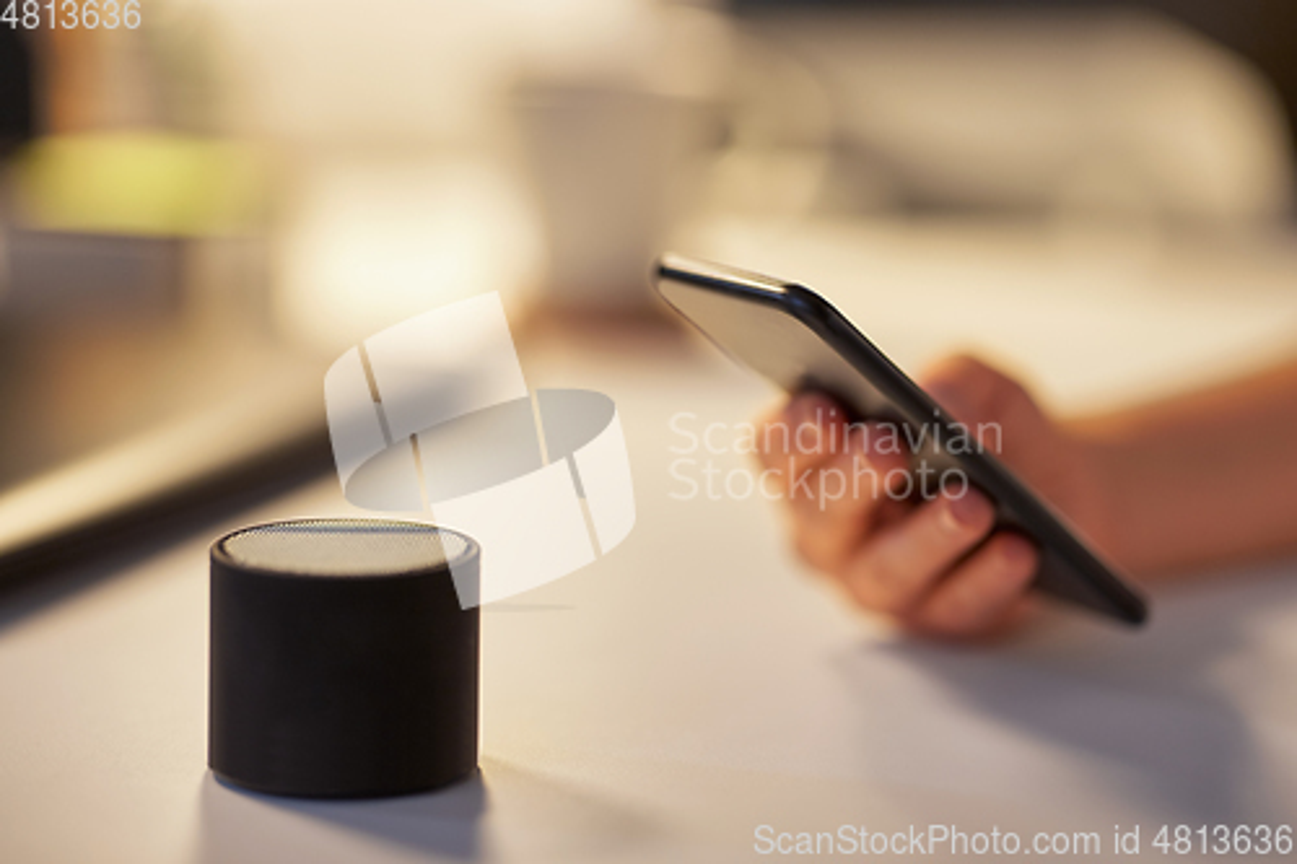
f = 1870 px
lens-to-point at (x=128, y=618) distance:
50 cm
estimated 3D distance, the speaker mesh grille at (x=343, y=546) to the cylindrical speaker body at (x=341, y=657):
3 cm
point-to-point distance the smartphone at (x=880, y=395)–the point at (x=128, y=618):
21 cm
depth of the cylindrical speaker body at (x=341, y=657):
39 cm
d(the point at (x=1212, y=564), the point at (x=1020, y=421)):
9 cm
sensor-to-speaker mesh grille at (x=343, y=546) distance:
41 cm
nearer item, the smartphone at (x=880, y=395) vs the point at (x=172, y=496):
the smartphone at (x=880, y=395)
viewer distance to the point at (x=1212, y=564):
64 cm
